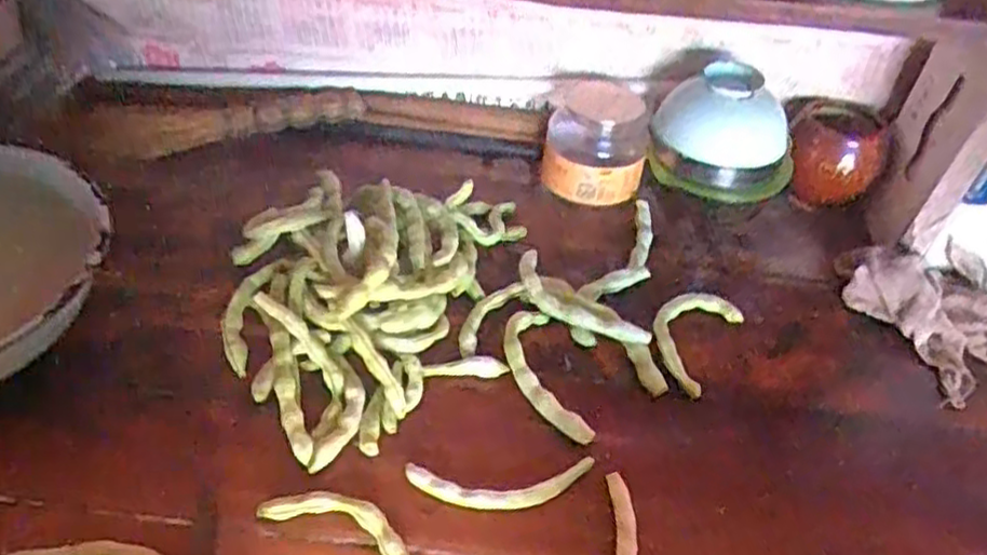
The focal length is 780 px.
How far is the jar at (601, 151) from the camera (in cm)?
78.8
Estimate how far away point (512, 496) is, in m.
0.567
